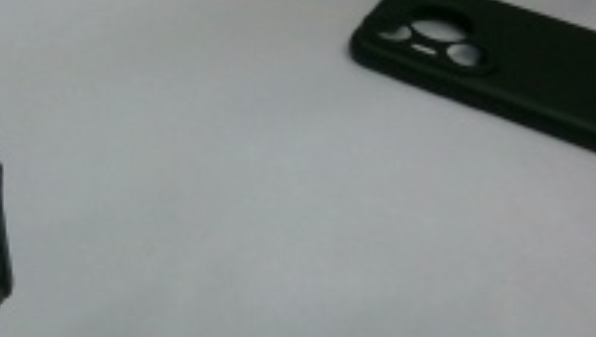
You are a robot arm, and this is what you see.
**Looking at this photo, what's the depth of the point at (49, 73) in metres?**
Roughly 0.271 m.

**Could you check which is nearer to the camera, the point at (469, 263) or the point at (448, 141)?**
The closer one is the point at (469, 263).

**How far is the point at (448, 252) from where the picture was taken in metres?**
The point at (448, 252) sits about 0.224 m away.

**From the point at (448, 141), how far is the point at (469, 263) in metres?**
Estimated: 0.059 m.

